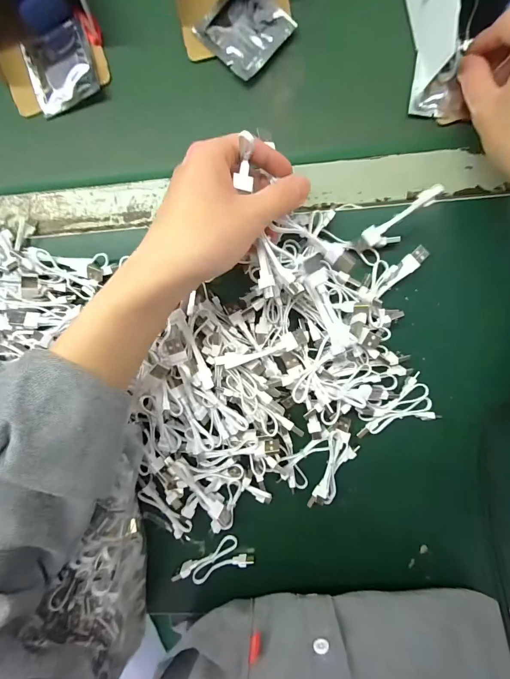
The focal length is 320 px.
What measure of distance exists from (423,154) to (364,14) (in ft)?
0.423

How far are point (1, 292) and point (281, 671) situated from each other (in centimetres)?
37.1

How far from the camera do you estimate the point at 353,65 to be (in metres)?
0.282

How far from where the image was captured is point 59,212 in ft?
1.016

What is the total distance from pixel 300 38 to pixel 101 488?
15.36 inches

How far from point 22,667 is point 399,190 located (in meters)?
0.418

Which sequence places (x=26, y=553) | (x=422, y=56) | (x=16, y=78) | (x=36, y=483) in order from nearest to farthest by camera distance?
(x=36, y=483)
(x=26, y=553)
(x=422, y=56)
(x=16, y=78)

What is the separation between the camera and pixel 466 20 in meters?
0.265

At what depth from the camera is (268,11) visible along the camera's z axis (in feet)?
0.916

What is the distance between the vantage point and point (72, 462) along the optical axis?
179mm

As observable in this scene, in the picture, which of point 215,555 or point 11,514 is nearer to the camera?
point 11,514

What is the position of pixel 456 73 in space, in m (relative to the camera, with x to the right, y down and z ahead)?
(0.168, -0.223, 0.271)

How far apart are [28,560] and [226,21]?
17.62 inches

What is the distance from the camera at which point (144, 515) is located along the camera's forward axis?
1.077ft

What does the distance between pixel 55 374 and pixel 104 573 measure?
177 millimetres

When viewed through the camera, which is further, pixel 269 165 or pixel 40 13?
pixel 40 13

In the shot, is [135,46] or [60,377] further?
[135,46]

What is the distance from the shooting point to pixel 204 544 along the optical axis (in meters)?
0.332

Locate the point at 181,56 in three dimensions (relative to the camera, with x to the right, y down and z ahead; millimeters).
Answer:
(-67, -258, 295)

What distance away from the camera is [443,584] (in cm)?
31.3

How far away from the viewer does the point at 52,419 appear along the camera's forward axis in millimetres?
173

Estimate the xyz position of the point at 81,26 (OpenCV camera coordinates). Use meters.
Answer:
(-0.156, -0.281, 0.291)

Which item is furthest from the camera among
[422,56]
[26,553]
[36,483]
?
[422,56]
